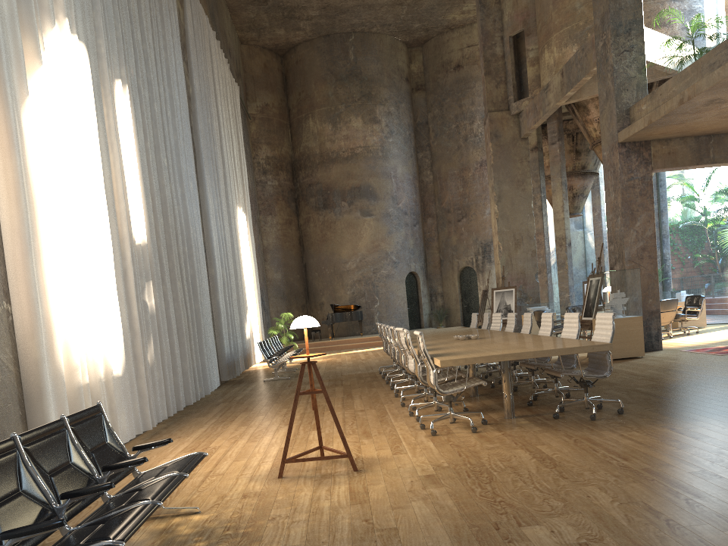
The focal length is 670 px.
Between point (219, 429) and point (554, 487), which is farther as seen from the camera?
point (219, 429)

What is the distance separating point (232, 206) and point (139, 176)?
27.8 ft

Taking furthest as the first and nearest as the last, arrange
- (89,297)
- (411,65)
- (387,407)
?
1. (411,65)
2. (387,407)
3. (89,297)

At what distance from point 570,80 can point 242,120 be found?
40.0 ft

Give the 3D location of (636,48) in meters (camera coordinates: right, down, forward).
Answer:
(4.90, -3.99, 12.67)

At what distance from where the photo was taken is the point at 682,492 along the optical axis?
153 inches

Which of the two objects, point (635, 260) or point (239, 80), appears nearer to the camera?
point (635, 260)

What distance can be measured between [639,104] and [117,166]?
29.2 ft

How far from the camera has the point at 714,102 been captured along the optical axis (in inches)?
409

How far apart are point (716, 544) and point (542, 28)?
16361 millimetres

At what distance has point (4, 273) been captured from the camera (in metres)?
5.38

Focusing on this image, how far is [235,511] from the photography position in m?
4.36

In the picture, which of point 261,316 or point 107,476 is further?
point 261,316

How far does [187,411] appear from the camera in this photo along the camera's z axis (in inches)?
395

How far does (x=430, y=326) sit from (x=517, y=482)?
2286cm

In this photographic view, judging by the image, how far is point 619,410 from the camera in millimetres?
6523

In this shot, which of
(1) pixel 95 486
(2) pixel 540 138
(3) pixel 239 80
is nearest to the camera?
(1) pixel 95 486

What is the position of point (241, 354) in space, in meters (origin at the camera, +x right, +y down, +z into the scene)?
(-2.98, 1.98, 16.03)

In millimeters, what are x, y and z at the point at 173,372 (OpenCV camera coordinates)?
(-2747, 1438, 9507)

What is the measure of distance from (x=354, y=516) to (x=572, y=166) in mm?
18987

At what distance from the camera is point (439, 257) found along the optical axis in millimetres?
27819

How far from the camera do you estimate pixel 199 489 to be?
5071 millimetres

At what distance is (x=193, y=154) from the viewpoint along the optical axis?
14085 millimetres
